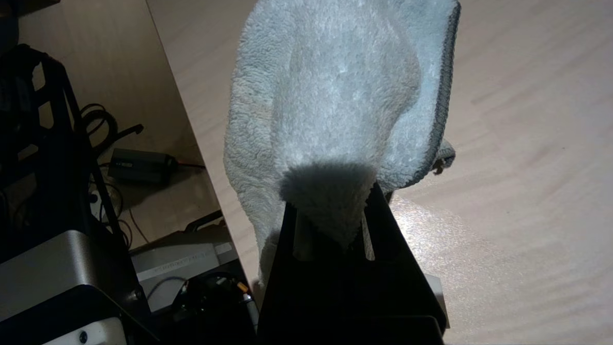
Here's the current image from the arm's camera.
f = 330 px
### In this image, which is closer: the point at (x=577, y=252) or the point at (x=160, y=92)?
the point at (x=577, y=252)

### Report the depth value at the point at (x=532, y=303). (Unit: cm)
21.3 cm

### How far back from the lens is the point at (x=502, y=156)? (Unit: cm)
23.7 cm

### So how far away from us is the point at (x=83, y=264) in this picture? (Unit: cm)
28.6 cm

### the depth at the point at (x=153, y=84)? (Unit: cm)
128.3 cm

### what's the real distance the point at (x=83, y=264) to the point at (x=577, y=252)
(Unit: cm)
37.8 cm

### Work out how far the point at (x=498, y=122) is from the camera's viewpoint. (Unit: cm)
24.3 cm

